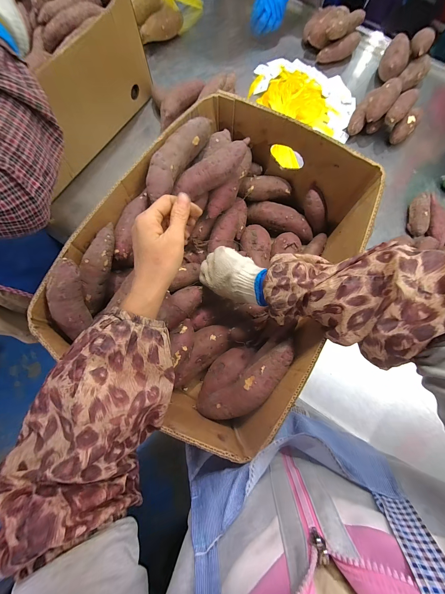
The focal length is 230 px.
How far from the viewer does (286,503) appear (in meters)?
0.20

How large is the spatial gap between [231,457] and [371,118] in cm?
83.7

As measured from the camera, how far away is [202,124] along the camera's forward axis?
402mm

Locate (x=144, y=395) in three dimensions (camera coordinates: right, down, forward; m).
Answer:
(-0.079, 0.099, 0.233)

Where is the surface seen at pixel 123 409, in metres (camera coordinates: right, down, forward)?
(-0.092, 0.104, 0.214)

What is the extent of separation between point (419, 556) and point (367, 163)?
1.569 ft

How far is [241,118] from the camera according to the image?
447mm

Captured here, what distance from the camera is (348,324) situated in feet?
0.83

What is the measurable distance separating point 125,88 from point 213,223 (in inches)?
18.41

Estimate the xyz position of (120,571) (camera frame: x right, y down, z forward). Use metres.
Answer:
(-0.084, 0.226, 0.189)

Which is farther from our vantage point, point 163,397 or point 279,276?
point 279,276

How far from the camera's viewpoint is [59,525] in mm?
173

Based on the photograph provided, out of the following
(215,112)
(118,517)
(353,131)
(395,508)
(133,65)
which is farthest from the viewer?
(353,131)

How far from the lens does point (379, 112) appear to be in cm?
60.0

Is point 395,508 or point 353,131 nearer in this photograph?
point 395,508

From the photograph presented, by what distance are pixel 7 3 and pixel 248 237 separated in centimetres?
49.2

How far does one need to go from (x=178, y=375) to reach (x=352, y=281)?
316 millimetres

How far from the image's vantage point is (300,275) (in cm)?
28.8

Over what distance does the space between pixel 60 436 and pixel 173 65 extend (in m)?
0.99

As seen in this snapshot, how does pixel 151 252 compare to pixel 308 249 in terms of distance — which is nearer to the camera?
pixel 151 252

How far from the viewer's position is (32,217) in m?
0.33

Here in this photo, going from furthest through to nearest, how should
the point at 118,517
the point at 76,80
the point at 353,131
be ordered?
the point at 353,131 > the point at 76,80 > the point at 118,517

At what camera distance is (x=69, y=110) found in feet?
1.73
